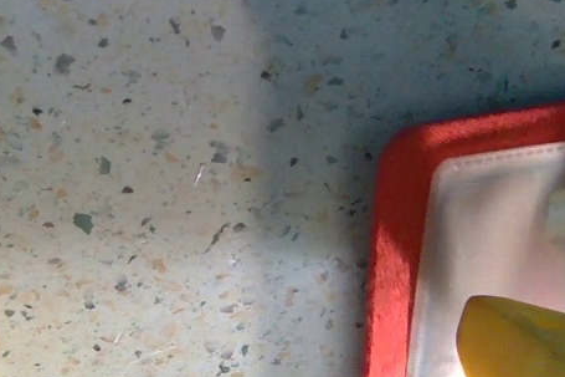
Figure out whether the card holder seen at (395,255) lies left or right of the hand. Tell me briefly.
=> Confirmed: right.
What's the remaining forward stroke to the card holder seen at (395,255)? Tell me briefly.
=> 0.8 centimeters along the approach axis.
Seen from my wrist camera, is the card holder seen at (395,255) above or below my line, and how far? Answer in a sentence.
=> Offset is 1.0 centimeters up.
